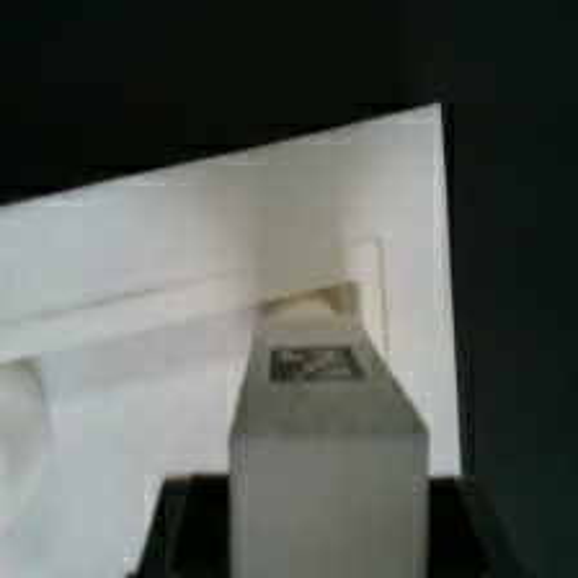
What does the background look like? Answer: Plain and very dark
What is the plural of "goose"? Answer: Geese
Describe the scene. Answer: A pale gripper finger with a square black-and-white marker reaches up from the bottom of the view. Behind it is a large white panel-like object with a raised or recessed border and a rounded white shape at the left. The background around it is very dark.
Could you check if the point @ (135, 310) is closer to the camera than 200 mm? Write 1 for yes and 0 for no. Answer: 1
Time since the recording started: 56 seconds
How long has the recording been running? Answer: The recording has been running for 56 seconds.
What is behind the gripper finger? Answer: A white panel-like object with a border is behind the gripper finger.
